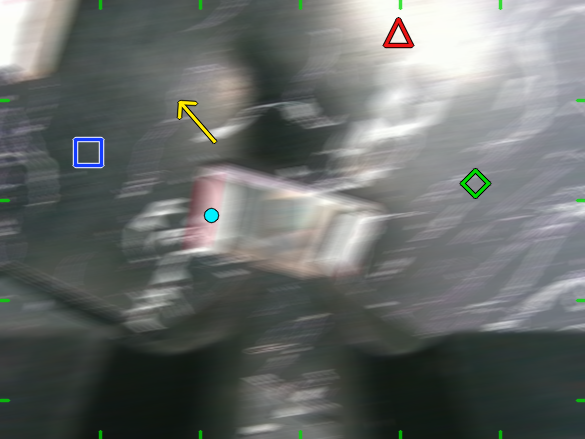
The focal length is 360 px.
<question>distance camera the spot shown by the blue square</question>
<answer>~14.5 cm</answer>
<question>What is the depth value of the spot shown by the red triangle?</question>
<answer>~12.0 cm</answer>
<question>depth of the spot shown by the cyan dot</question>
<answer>~14.6 cm</answer>
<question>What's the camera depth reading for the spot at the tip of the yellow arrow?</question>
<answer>~13.3 cm</answer>
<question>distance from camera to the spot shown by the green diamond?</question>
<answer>~14.9 cm</answer>
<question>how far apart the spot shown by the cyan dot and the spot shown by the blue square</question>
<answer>~5.6 cm</answer>
